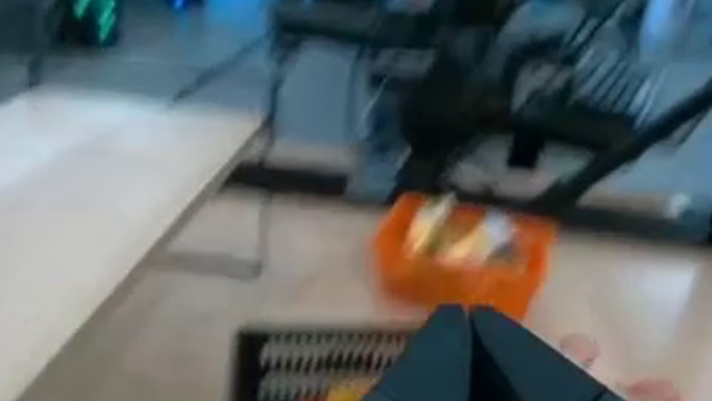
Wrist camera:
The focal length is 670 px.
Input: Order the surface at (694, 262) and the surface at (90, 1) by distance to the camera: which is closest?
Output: The surface at (694, 262).
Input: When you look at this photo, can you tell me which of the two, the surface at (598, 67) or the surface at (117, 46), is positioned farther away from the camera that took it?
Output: The surface at (117, 46).
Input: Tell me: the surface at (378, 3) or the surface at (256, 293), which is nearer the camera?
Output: The surface at (256, 293).
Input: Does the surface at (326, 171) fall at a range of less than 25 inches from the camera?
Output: No.
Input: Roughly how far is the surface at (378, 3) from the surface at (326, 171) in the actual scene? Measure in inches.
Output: 21 inches.
